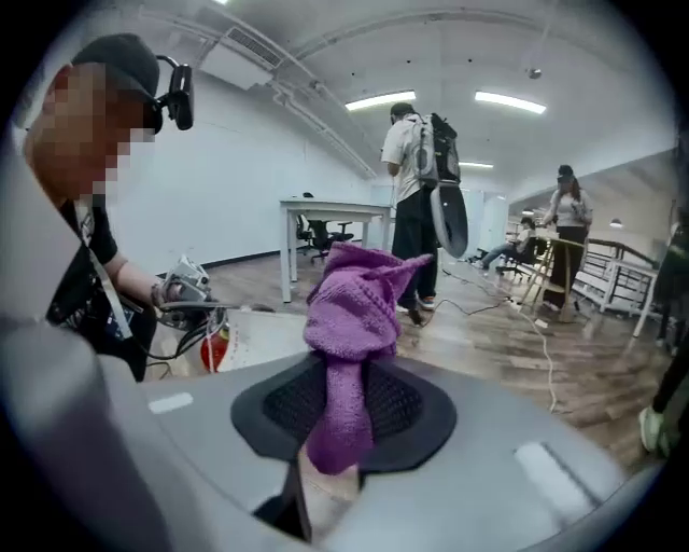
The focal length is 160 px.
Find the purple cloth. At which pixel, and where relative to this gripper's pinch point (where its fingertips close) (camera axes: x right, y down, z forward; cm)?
(355,313), offset (1.2, -2.7, -0.5)

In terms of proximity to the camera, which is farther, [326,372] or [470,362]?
[470,362]

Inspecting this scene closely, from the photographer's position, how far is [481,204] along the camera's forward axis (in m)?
4.211

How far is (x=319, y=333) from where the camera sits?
0.319 ft

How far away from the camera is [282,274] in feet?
3.657

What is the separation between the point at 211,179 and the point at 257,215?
0.935 metres

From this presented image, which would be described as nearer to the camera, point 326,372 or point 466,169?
point 326,372

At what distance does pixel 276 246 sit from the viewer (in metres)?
2.952

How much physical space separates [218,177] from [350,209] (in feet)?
7.194

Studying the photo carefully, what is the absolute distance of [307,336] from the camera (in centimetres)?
9.8

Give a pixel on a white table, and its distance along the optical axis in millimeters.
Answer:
[328, 210], 1072 millimeters

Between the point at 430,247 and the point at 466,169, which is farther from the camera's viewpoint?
the point at 466,169

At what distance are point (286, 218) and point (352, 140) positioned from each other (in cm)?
425.5

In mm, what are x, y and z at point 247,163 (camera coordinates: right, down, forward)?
(-1611, -1741, 2081)

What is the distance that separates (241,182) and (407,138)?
8.139 ft

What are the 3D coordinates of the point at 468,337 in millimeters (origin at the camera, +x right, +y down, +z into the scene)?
(718, 392, 793)

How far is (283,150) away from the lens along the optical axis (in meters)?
2.585

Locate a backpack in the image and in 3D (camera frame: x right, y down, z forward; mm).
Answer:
(441, 149), at (548, -712, 734)

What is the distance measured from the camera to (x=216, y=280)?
152.1 centimetres

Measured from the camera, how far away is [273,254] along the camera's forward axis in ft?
9.600
